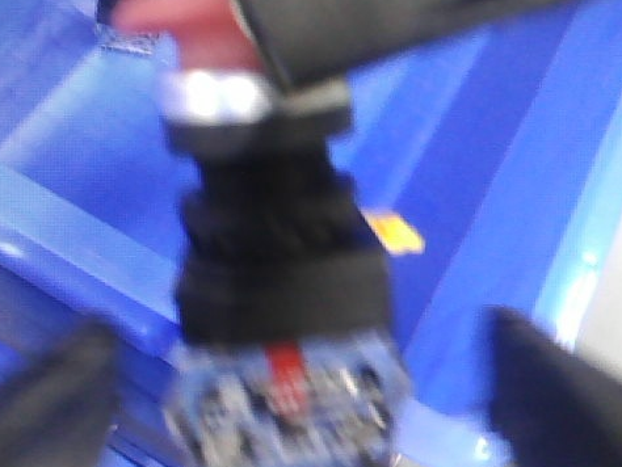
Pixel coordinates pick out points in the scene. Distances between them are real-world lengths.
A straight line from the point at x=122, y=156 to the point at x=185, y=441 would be 10.3 inches long.
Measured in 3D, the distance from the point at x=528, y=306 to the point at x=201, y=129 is 5.1 inches.
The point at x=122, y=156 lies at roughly 14.7 inches from the camera.
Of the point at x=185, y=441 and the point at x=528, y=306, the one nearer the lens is the point at x=185, y=441.
